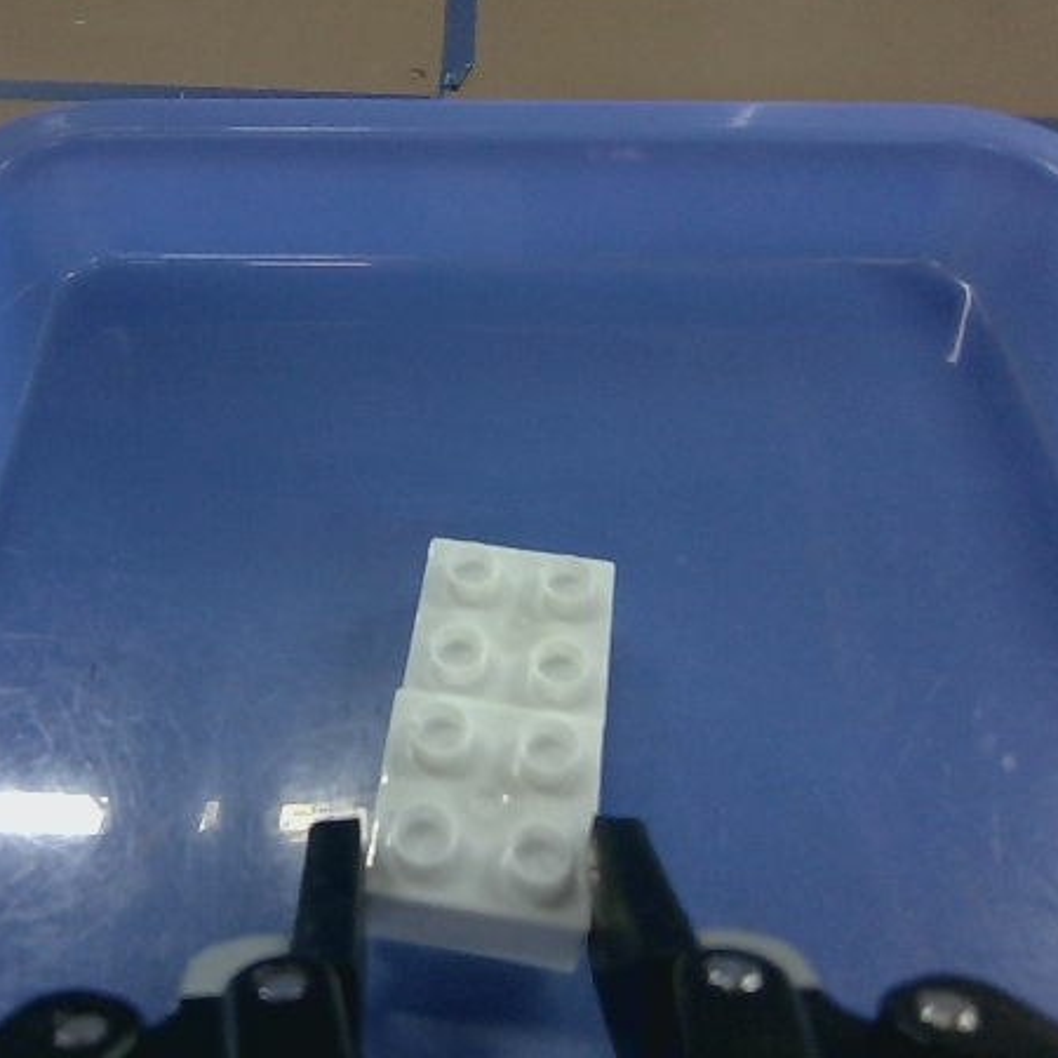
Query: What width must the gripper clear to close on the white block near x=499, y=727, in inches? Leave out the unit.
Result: 1.2
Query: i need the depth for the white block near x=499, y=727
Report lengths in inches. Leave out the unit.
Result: 6.5
